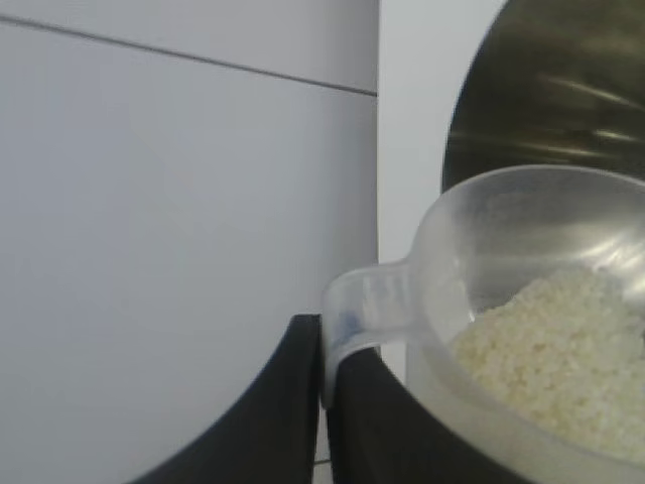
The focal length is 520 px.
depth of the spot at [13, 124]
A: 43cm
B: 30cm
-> A
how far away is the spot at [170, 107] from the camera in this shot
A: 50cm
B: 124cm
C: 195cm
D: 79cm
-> A
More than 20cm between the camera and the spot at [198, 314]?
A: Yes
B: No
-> A
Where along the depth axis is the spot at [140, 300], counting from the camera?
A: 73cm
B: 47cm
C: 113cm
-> B
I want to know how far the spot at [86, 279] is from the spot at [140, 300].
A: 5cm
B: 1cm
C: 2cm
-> A
